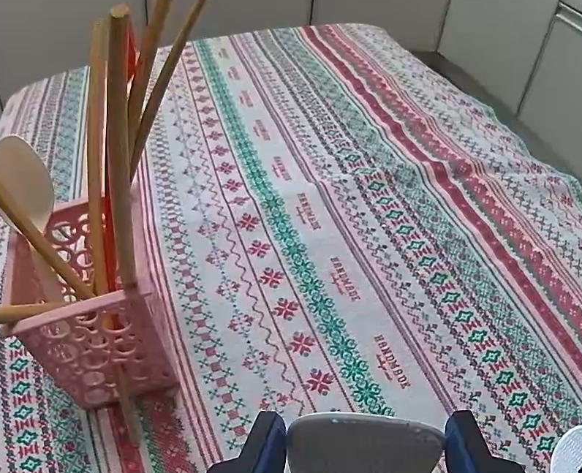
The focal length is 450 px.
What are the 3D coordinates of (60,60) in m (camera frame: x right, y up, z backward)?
(-0.565, 0.438, -0.924)

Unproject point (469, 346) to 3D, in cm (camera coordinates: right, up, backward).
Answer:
(12.2, -7.5, -28.5)

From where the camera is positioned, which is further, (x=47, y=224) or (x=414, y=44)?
(x=414, y=44)

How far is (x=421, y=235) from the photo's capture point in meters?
0.356

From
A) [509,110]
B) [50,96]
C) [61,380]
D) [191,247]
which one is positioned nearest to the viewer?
[61,380]

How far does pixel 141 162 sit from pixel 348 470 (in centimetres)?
38.2

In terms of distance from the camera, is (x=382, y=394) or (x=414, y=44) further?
(x=414, y=44)

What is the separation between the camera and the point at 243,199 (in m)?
0.377

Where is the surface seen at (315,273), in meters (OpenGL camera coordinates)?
(0.018, -0.027, -0.325)

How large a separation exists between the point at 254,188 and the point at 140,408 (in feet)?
0.698

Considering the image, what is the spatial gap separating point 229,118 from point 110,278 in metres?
0.295

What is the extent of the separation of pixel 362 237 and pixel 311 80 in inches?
10.93

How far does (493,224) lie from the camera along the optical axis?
0.368m

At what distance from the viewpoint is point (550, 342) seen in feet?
0.938

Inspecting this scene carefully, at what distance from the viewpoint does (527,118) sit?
96.3cm

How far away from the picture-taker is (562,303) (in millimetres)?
312

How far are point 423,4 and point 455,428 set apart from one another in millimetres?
1282

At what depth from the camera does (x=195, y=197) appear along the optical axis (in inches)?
15.30

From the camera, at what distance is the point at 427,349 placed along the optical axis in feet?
0.930

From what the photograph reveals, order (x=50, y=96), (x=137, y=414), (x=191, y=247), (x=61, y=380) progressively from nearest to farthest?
(x=61, y=380) → (x=137, y=414) → (x=191, y=247) → (x=50, y=96)

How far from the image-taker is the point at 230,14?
1003 millimetres

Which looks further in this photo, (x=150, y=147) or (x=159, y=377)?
(x=150, y=147)

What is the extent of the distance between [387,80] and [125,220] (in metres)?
0.479
